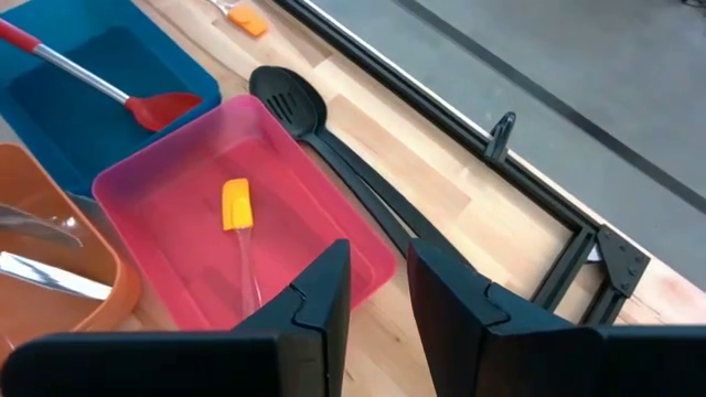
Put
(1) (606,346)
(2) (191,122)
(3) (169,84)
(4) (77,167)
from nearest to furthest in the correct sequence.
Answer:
1. (1) (606,346)
2. (2) (191,122)
3. (4) (77,167)
4. (3) (169,84)

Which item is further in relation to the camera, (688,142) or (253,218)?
(688,142)

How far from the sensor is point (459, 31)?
5.798 feet

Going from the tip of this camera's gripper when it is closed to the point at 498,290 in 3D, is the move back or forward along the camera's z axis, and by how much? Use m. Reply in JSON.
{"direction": "back", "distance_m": 0.037}

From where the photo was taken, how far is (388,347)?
0.36 m

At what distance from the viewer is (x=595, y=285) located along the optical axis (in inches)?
15.71

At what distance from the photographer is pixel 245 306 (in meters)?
0.37

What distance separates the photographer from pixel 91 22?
0.48 m

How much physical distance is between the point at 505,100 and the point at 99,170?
159.6 cm

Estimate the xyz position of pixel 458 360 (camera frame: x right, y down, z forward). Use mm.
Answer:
(22, 34, 72)

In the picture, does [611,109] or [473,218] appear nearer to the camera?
[473,218]

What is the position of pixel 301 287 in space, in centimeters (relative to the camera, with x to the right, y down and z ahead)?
(-1.0, 1.9, 7.4)

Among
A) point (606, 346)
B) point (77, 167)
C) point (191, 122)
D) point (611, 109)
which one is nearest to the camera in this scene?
point (606, 346)

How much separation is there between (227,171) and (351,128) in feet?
0.53

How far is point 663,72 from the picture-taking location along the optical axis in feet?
5.79

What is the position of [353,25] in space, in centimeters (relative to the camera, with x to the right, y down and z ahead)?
(1.2, -81.1, 171.9)

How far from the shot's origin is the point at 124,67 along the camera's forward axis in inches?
18.77

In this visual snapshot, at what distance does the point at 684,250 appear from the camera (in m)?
1.37

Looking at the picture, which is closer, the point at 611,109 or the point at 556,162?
the point at 556,162

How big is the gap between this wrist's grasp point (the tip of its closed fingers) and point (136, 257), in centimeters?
30.6

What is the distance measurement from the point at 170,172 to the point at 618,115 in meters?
1.91

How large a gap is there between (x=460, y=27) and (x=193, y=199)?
1767mm

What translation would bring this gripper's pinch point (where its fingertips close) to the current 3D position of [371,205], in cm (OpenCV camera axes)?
(1.2, -0.6, 29.8)

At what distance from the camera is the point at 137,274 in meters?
0.37

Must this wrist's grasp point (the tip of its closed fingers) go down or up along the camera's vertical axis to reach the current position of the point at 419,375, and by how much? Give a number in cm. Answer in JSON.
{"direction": "down", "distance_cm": 16.1}

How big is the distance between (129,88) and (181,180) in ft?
0.52

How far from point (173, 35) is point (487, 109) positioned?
137.3 centimetres
